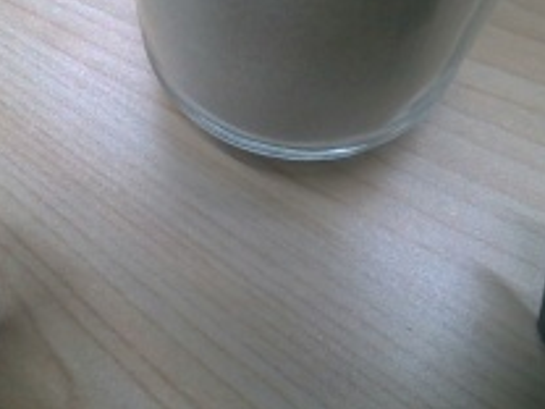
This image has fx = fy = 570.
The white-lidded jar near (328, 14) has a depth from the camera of 9.3 cm.
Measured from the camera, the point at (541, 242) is 14.2 cm away.
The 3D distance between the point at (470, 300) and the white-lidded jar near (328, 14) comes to 7.5 cm.
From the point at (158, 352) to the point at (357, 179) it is 6.3 cm.
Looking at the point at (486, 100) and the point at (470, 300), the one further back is the point at (486, 100).
